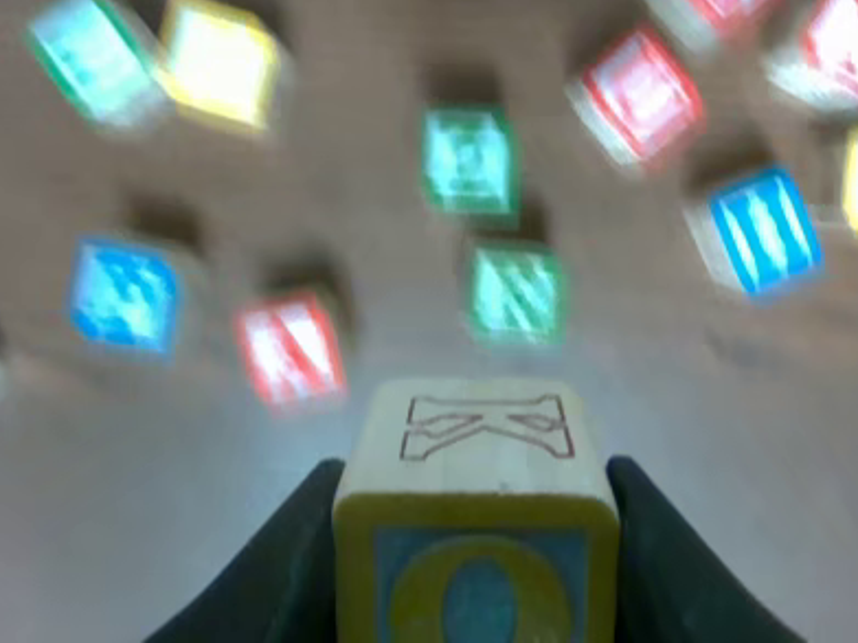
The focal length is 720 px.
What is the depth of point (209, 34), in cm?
23.3
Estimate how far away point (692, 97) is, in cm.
23.9
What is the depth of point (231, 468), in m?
0.275
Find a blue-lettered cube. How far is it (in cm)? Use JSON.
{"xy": [751, 224], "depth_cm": 24.2}
